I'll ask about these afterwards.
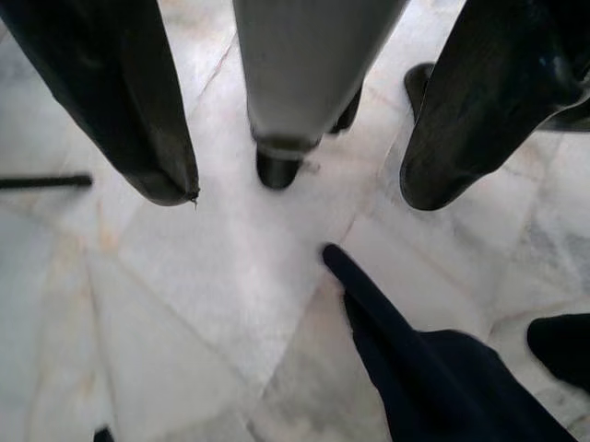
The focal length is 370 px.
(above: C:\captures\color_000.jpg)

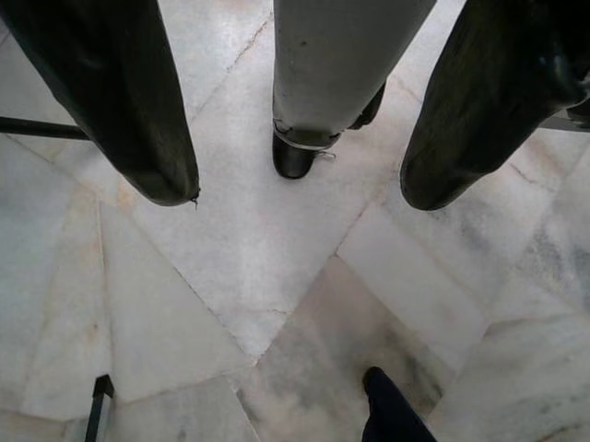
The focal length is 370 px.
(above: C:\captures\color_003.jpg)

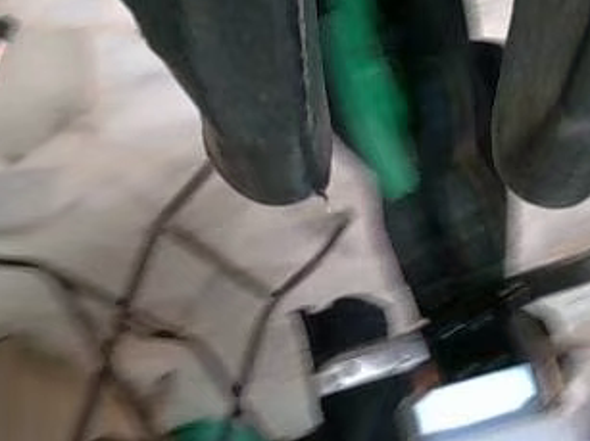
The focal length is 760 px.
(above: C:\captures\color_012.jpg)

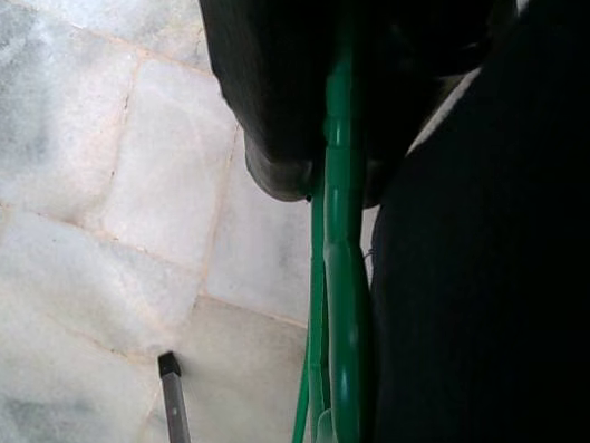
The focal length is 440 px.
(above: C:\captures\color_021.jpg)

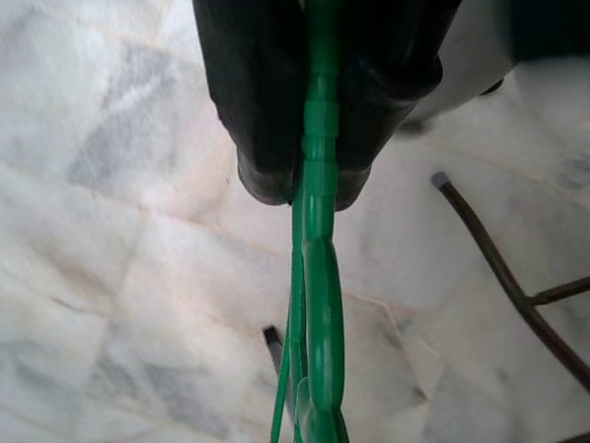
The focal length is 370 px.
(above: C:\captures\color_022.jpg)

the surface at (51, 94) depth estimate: 55.9 centimeters
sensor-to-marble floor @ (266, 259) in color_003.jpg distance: 61.1 centimeters
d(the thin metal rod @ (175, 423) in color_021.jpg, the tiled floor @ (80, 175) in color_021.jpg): 33.6 centimeters
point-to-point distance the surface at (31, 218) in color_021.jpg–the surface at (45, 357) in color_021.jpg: 18.8 centimeters
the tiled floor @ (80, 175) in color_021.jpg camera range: 57.3 centimeters
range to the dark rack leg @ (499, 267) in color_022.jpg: 59.1 centimeters
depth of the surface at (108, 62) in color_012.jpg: 110.7 centimeters
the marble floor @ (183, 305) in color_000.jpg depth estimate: 58.3 centimeters
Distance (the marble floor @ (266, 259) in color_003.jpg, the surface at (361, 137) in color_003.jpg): 26.1 centimeters
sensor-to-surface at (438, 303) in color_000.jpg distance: 60.4 centimeters
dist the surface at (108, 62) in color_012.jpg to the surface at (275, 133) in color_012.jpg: 108.3 centimeters
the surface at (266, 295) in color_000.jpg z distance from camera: 58.9 centimeters
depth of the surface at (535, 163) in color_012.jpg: 9.5 centimeters
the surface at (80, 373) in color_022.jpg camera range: 59.9 centimeters
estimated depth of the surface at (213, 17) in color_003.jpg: 61.4 centimeters
